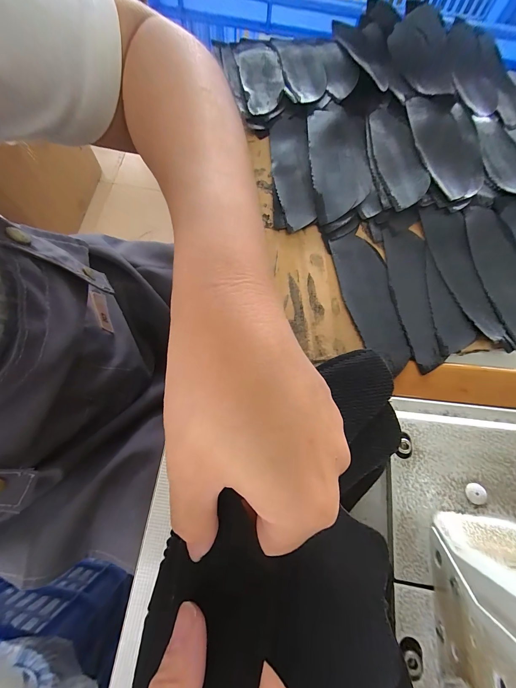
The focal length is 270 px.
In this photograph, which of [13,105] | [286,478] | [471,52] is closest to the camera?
[286,478]

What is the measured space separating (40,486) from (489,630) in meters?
0.379

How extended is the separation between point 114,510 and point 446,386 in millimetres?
363

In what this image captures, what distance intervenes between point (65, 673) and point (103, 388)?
30.4 cm

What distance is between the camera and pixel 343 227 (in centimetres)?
25.1

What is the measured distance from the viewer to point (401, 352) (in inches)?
8.71

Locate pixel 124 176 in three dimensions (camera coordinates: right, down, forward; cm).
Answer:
(-58.3, -73.1, 118.8)

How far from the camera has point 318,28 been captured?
353 mm

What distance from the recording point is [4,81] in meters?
0.137

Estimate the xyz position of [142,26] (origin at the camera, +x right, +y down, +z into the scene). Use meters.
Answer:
(-0.065, -0.179, 0.153)

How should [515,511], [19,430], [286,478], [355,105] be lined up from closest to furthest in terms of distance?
[286,478] → [515,511] → [19,430] → [355,105]

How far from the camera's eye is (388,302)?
0.233 meters

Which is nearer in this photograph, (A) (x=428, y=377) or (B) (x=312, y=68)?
(A) (x=428, y=377)

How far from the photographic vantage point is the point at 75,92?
15.4 cm

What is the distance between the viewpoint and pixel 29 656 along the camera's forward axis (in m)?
0.288

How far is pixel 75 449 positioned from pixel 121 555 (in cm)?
12.6

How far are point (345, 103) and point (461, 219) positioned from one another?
180 mm

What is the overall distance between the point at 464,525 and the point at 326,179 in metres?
0.290

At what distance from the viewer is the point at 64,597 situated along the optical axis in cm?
39.0

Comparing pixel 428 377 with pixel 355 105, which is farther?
pixel 355 105

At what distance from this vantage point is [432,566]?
0.537ft

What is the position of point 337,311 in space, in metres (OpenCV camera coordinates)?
(0.067, -0.027, 0.229)

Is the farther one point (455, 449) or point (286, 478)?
point (455, 449)
